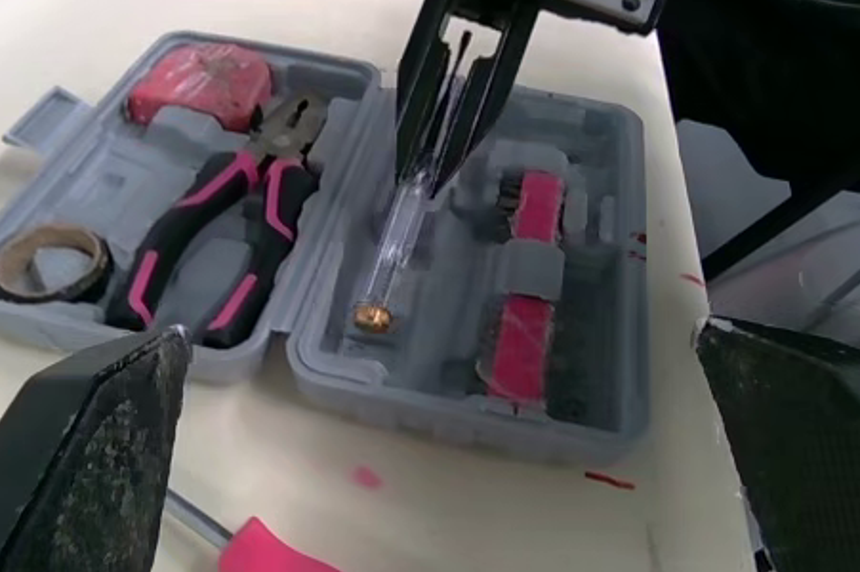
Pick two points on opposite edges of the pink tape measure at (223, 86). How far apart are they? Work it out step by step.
Real span ≈ 6.2 cm
Opposite edges: (140, 80), (271, 90)
Span in pixels = √((271 − 140)² + (90 − 80)²) = 131 px
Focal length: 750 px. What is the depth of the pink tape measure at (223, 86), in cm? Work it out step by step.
Depth = focal length × real span ÷ span in pixels = 750 × 6.2 ÷ 131 = 35.5 cm
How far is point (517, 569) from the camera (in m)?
0.217
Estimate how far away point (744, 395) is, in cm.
9.3
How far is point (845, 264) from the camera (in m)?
0.401
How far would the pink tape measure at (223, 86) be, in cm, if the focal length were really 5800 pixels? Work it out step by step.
Depth = focal length × real span ÷ span in pixels = 5800 × 6.2 ÷ 131 = 274.5 cm
